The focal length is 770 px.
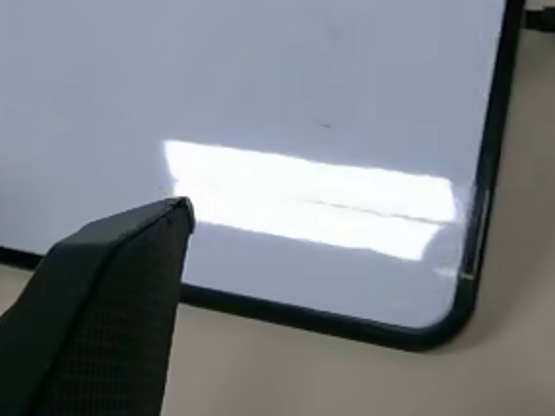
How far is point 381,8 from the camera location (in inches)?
8.86

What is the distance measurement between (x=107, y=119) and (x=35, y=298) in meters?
0.190

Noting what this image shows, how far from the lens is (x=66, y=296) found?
7.4 centimetres

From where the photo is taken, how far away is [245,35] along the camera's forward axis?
243mm

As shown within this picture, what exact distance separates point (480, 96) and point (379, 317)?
0.066m

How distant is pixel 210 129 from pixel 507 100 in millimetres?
92

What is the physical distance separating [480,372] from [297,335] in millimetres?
52

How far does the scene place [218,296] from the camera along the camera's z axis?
230 millimetres

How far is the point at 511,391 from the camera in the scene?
19.3 cm

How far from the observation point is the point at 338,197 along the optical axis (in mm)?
218

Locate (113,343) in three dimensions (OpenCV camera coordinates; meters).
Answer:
(-0.016, 0.013, 0.078)

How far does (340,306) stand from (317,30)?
84 millimetres

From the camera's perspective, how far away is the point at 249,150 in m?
0.234

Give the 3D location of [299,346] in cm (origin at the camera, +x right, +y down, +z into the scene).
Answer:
(0.7, 3.9, 21.8)

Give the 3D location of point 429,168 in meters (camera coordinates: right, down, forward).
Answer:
(0.042, -0.011, 0.208)

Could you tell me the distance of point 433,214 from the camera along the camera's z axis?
20.5 centimetres

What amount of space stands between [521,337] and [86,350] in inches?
6.22

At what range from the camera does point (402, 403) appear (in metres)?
0.199
